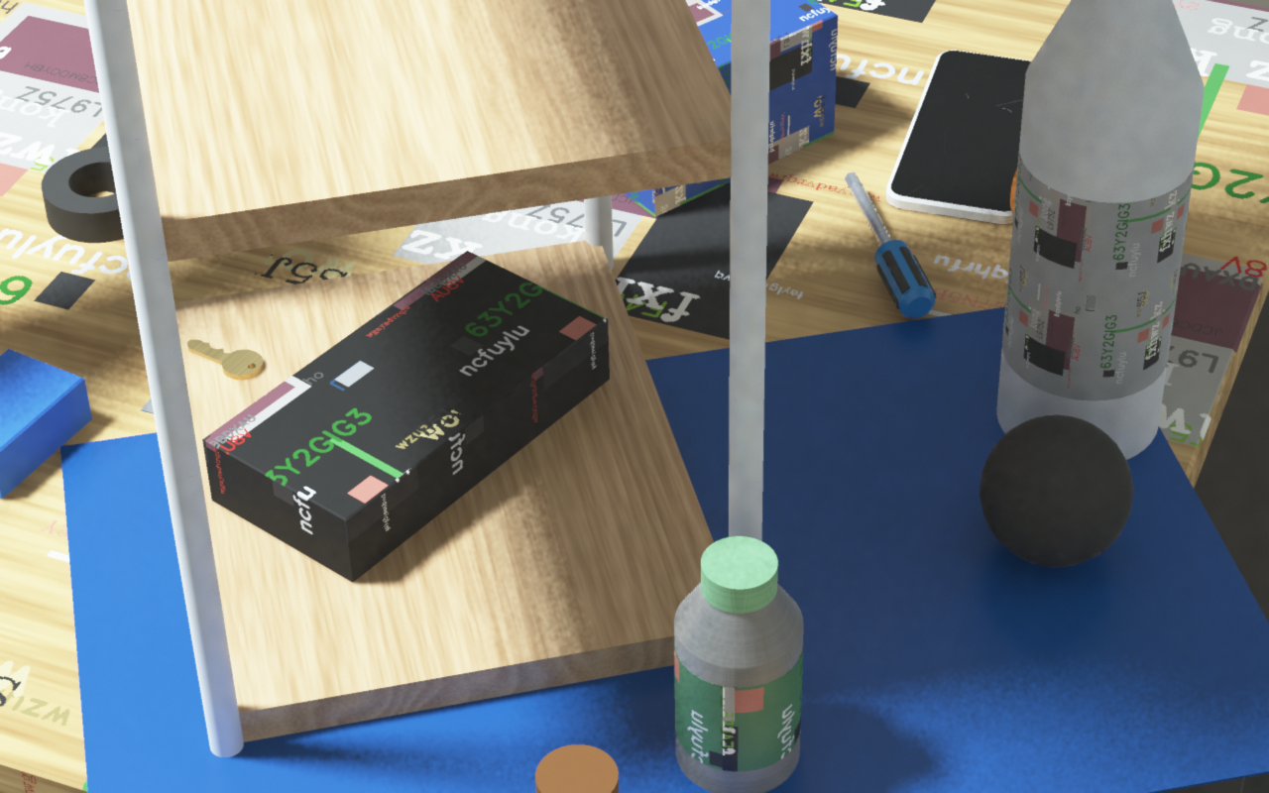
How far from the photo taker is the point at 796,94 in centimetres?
145.1

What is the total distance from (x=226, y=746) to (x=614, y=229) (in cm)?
40.0

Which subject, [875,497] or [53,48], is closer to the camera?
[875,497]

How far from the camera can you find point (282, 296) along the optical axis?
1355 mm

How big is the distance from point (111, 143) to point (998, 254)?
582mm

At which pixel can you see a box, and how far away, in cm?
[406, 413], 122.6 cm

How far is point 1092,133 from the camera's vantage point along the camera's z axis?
3.799 ft

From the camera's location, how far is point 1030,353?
4.093ft

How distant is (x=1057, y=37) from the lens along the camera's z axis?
1165 mm

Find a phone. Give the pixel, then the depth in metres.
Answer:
[964, 140], 1.467 metres

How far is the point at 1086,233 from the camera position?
1190 millimetres

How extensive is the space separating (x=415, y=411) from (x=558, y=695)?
0.149 m

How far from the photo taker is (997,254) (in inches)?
55.22

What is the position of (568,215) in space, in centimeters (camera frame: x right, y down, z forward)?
(-3.4, -9.4, 143.5)

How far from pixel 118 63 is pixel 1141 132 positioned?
0.448 m

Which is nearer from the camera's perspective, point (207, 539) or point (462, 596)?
point (207, 539)

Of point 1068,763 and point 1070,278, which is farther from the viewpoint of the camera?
point 1070,278

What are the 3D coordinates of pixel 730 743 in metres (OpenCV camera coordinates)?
(0.038, 0.139, 1.102)

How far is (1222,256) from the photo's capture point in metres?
1.398
